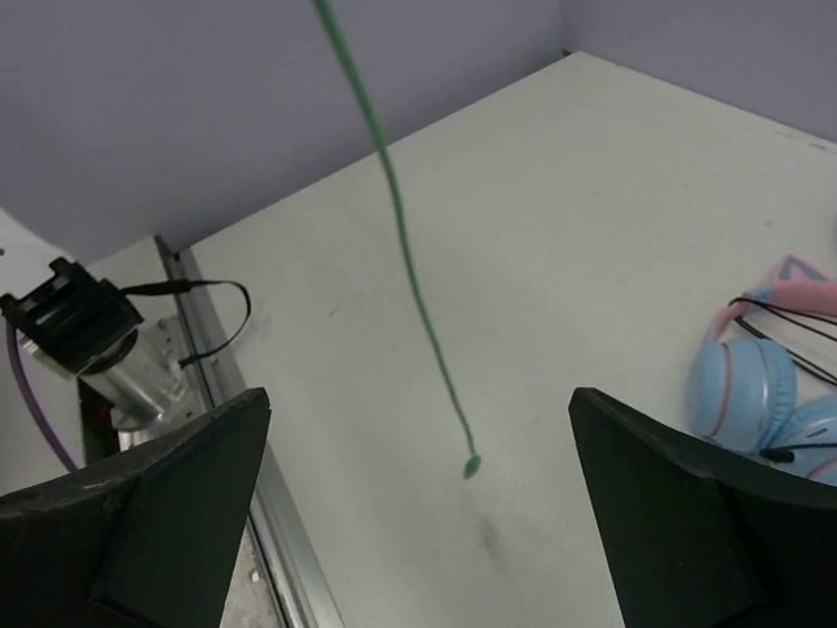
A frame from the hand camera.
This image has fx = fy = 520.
- What's the lateral misalignment of the headphones relative to the jaws?
A. left 213mm
B. right 213mm
- B
- How far is the headphones in front of your fingers, counting only the direction they point?
A. 165mm
B. 111mm
C. 244mm
D. 362mm
- B
